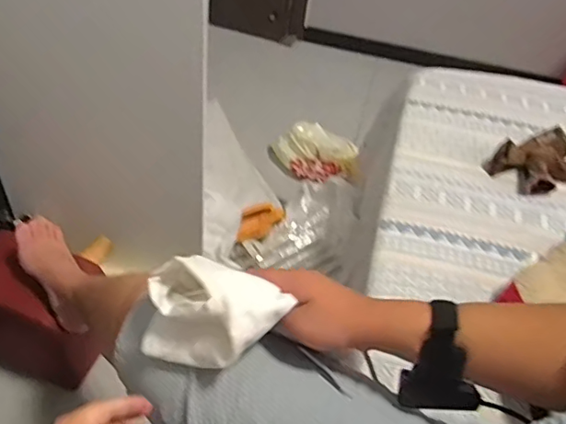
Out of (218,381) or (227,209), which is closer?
(218,381)

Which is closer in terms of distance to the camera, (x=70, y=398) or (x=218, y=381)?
(x=218, y=381)

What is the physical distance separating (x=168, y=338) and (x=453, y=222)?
0.573 metres

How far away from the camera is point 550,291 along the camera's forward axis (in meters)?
0.760

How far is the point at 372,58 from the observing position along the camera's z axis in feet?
7.956

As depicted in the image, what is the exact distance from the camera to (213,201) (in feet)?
4.275

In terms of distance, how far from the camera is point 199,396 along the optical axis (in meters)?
0.508

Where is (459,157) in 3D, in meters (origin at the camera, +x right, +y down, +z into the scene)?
(0.332, -0.103, 1.045)

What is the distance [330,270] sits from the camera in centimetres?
134.9

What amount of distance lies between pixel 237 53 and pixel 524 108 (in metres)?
1.555

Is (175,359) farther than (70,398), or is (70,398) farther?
(70,398)

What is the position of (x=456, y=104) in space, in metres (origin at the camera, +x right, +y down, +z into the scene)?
(0.368, -0.229, 1.176)

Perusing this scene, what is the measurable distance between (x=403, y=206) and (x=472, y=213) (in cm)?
11.9

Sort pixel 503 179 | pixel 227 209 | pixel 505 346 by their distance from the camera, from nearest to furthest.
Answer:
1. pixel 505 346
2. pixel 503 179
3. pixel 227 209

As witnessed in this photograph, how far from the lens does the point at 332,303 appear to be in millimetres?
501

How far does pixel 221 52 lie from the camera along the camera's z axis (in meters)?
2.466

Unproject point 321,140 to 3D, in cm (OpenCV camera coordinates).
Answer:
(11.8, -22.1, 167.9)

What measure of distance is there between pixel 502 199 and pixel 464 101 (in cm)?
29.7

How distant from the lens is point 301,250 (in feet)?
4.584

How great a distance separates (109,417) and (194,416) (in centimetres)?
8.1

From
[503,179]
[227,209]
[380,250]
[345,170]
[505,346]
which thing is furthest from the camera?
[345,170]

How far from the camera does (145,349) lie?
1.703 ft

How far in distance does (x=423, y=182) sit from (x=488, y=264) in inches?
7.53
